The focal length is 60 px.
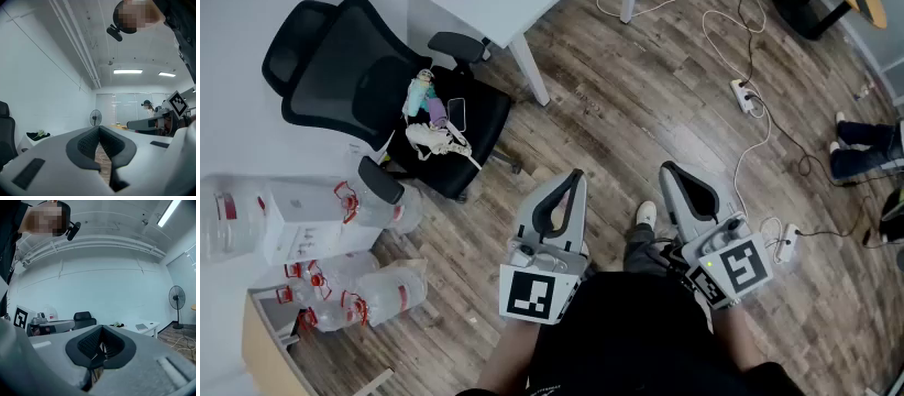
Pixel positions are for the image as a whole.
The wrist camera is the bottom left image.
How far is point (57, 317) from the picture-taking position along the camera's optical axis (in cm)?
122.7

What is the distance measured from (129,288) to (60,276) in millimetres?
1866

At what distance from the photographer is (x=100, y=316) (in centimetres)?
124.2

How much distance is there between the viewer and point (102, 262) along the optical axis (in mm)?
1473

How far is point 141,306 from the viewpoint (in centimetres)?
126.9

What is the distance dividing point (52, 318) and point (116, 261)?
224.0 cm

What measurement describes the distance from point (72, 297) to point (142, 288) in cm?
186.9

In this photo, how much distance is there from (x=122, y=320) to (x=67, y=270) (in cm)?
188.7

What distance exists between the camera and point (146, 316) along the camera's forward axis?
1.223 m

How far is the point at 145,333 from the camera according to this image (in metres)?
0.630

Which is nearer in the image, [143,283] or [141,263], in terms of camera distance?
[143,283]

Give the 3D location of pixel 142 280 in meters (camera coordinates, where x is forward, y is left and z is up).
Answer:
(1.391, -1.320, 0.518)

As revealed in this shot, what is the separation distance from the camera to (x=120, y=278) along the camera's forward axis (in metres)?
1.384

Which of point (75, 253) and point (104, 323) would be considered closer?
point (104, 323)

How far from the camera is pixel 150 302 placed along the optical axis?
128.7 cm

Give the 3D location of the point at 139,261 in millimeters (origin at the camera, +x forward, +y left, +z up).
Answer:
(1518, -1413, 1258)

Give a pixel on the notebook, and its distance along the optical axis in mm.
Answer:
(141,326), 776 mm

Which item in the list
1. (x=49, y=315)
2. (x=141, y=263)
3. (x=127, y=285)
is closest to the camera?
(x=49, y=315)
